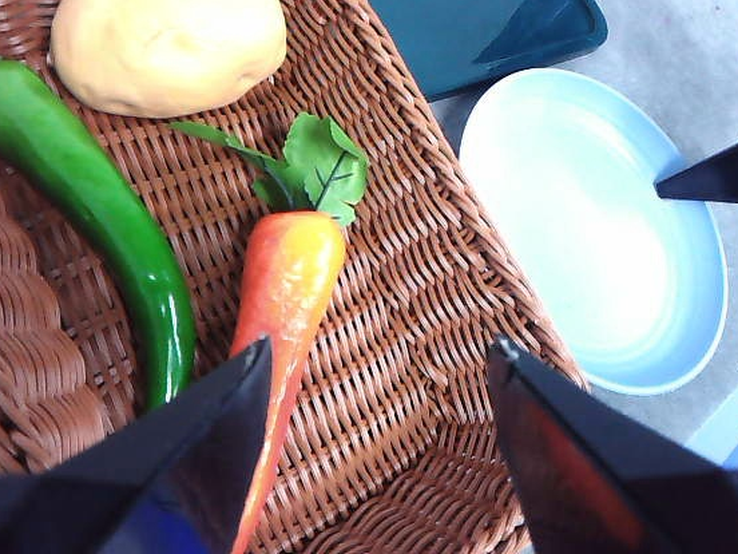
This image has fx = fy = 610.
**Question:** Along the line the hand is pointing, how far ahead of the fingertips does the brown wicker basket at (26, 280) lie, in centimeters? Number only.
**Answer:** 7.1

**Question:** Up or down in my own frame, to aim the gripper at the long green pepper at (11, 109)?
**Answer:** up

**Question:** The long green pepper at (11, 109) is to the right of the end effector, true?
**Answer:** no

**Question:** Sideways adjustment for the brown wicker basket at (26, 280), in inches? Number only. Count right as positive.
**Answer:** -4.7

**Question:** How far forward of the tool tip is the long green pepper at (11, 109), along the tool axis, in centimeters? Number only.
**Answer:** 10.3

